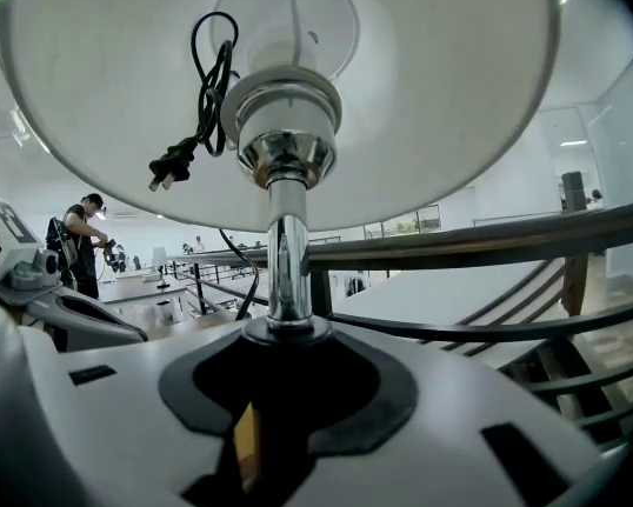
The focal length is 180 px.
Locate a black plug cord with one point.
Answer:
[173, 161]

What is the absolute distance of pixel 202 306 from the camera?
150.4 centimetres

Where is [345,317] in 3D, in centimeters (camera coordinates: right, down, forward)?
(9.1, 19.8, 54.5)

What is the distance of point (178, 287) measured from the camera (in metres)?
1.34

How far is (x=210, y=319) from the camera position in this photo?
731 mm

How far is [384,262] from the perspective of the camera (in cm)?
42.0

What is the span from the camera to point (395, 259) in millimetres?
398

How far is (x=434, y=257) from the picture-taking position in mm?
346

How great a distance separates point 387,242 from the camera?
0.41m

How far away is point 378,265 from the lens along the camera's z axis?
1.416 ft
